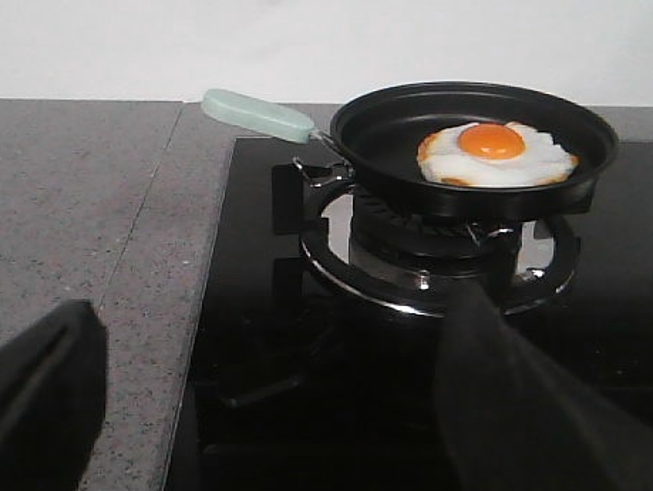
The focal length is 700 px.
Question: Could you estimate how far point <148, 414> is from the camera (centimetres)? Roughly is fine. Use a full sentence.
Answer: The camera is separated from point <148, 414> by 34 cm.

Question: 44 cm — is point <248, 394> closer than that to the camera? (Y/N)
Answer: Y

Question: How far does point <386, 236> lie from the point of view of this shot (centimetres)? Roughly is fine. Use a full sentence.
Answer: Looking through the camera, point <386, 236> is about 43 cm away.

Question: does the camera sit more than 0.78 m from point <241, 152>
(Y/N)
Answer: N

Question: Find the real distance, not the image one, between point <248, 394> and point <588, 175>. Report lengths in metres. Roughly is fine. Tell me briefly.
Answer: Straight-line distance, point <248, 394> to point <588, 175>: 0.21 m.

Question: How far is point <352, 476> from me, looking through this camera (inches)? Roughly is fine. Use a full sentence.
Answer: Measured from the camera, point <352, 476> is 12 in away.

